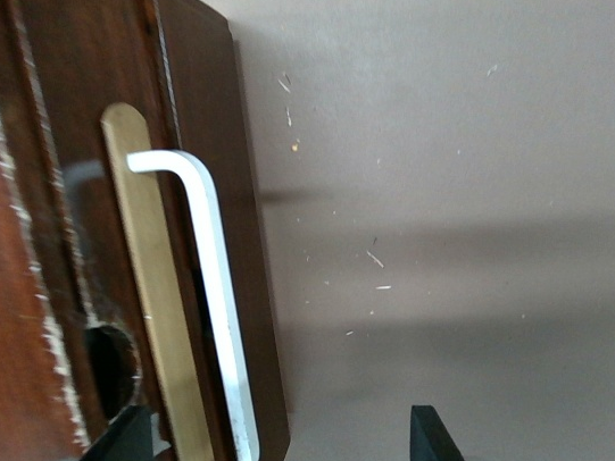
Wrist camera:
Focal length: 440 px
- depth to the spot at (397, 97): 0.31 metres
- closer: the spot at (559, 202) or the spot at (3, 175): the spot at (3, 175)
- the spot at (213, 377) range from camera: 0.23 metres
